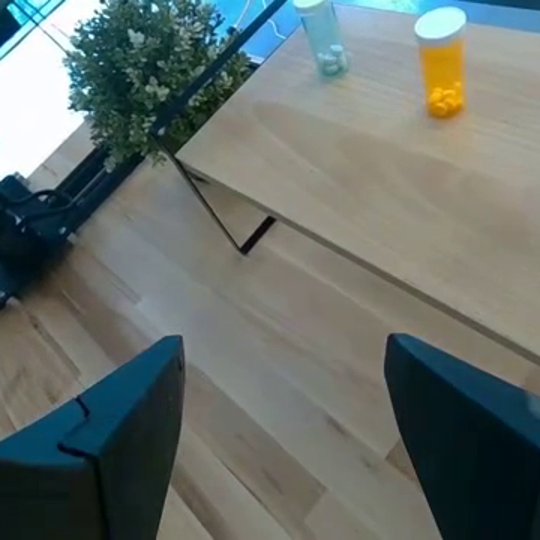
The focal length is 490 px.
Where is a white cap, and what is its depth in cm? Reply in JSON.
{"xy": [438, 29], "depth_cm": 26.1}
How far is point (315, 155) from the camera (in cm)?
33.4
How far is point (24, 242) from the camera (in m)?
0.599
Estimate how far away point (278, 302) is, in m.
0.462
